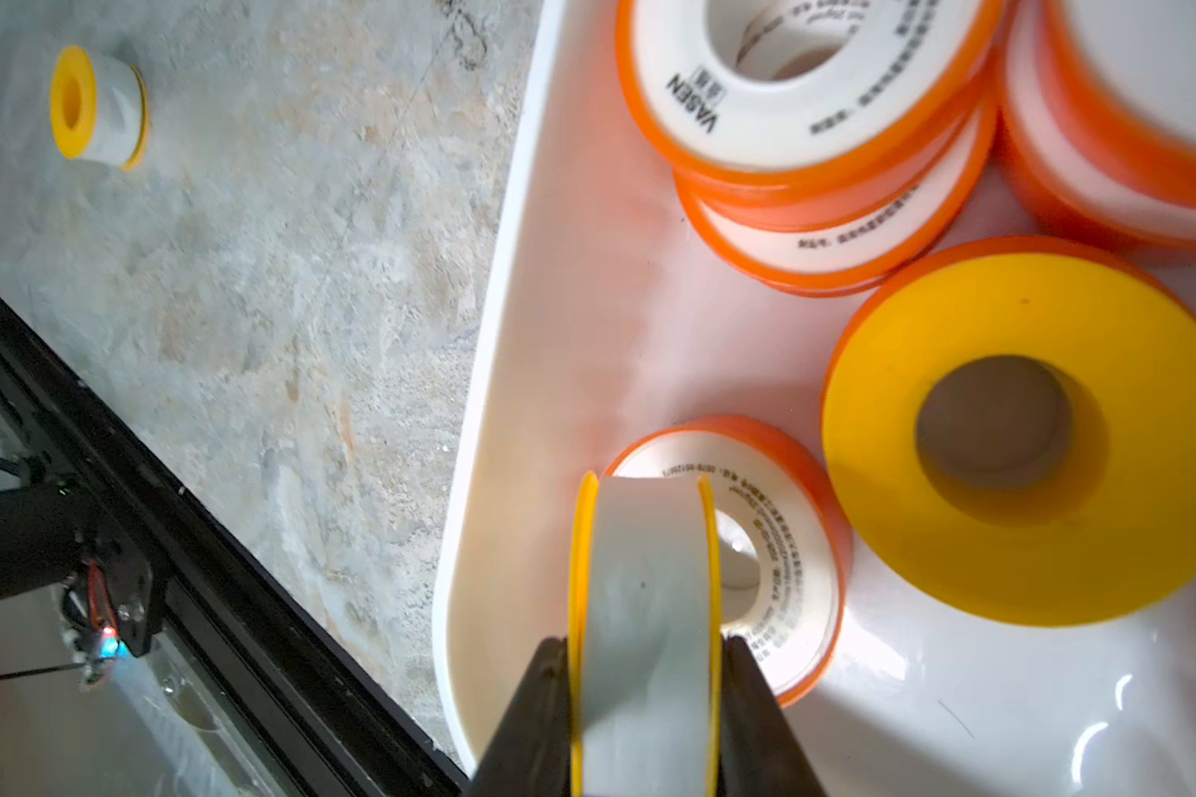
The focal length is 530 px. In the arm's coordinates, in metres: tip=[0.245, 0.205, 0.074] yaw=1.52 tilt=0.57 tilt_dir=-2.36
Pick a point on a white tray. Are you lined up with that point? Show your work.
White tray: pixel (1194, 719)
Going straight down, the gripper lands at: (637, 666)
Offset right in the picture ≈ 0.102 m
Offset up in the picture ≈ -0.023 m
Picture right, in the arm's axes = (cos(yaw), sin(yaw)) = (cos(1.52), sin(1.52)) = (0.051, 0.999)
Picture up, in the arm's axes = (-sin(yaw), cos(yaw)) = (-0.999, 0.051)
Move = offset right · picture right + offset up · picture up = 0.102 · (0.051, 0.999) + (-0.023) · (-0.999, 0.051) = (0.028, 0.101) m
Target = tip + move = (0.245, 0.205) + (0.028, 0.101) = (0.273, 0.306) m
Length of the move = √(0.028² + 0.101²) = 0.105 m
Lined up (within 0.02 m)? 0.105 ≥ 0.02, so no
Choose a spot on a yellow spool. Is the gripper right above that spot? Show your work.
Yellow spool: pixel (1061, 551)
Going straight down, the gripper lands at: (637, 666)
Offset right in the picture ≈ 0.065 m
Offset up in the picture ≈ 0.024 m
Picture right, in the arm's axes = (cos(yaw), sin(yaw)) = (cos(1.52), sin(1.52)) = (0.051, 0.999)
Picture up, in the arm's axes = (-sin(yaw), cos(yaw)) = (-0.999, 0.051)
Move = offset right · picture right + offset up · picture up = 0.065 · (0.051, 0.999) + 0.024 · (-0.999, 0.051) = (-0.021, 0.066) m
Target = tip + move = (0.245, 0.205) + (-0.021, 0.066) = (0.224, 0.271) m
Length of the move = √((-0.021)² + 0.066²) = 0.069 m
Lined up (within 0.02 m)? 0.069 ≥ 0.02, so no
